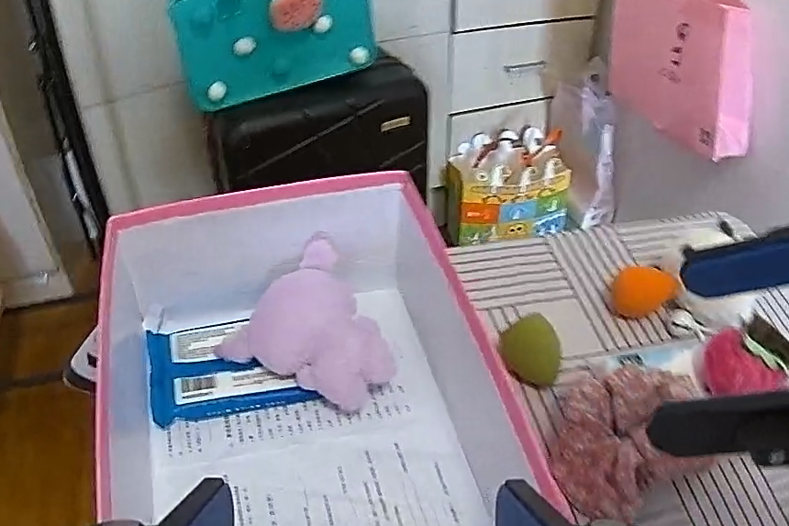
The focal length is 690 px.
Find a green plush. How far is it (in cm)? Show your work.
Pixel: (529, 345)
Edge pixels: (514, 323), (553, 382)
Apparent size = sqrt((553 - 514)**2 + (382 - 323)**2) = 71 px
Actual size ~ 4.7 cm
Depth = focal length * actual size / apparent size = 690 * 4.7 / 71 = 45.7 cm
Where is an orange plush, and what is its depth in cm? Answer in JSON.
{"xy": [641, 287], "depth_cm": 47.2}
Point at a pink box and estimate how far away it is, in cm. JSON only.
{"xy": [194, 263], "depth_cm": 45.1}
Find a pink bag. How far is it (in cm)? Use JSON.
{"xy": [683, 35], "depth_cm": 92.1}
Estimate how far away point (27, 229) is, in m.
1.26
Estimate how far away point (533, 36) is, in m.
1.23
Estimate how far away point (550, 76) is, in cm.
131.4
